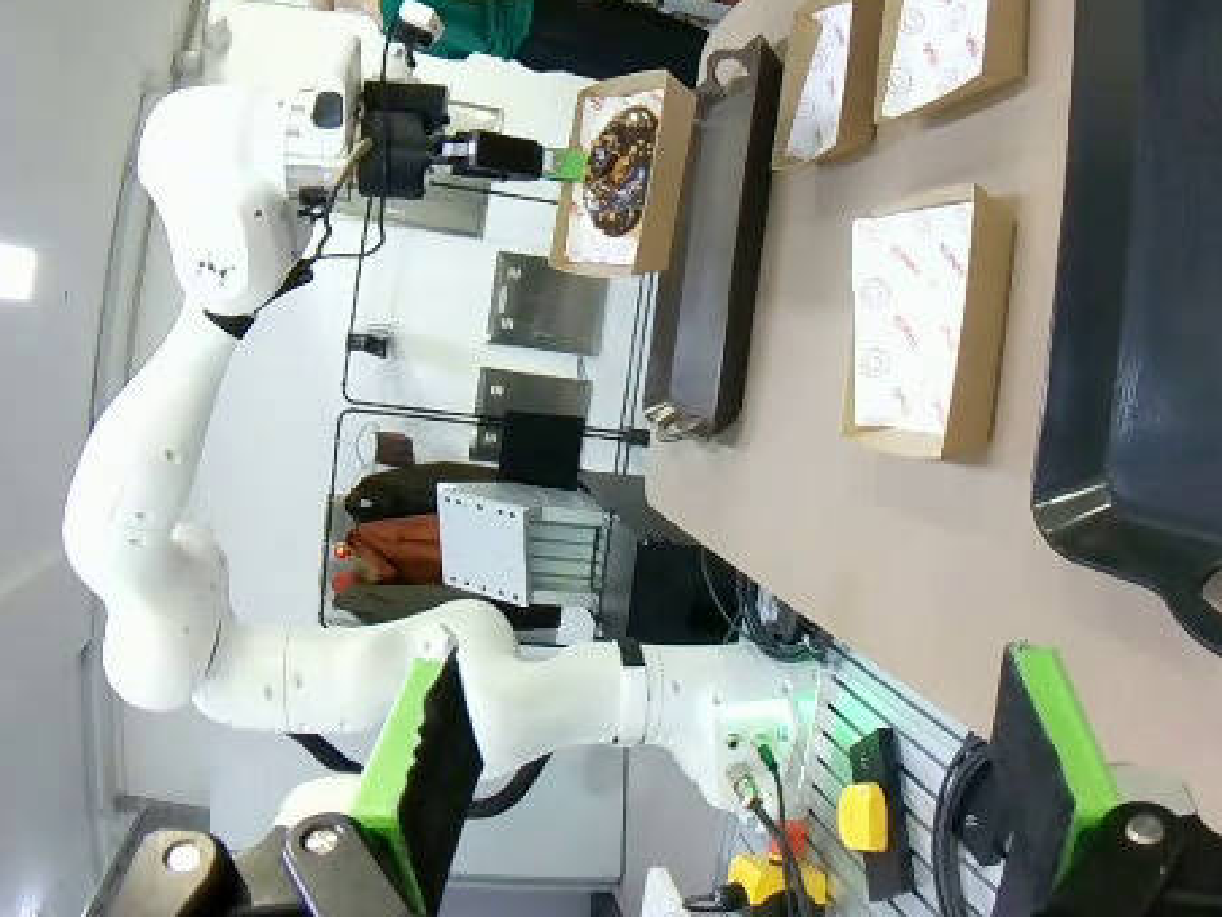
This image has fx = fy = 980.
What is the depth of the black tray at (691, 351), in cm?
105.3
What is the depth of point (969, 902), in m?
0.665
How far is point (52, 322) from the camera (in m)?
2.998
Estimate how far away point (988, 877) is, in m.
0.650
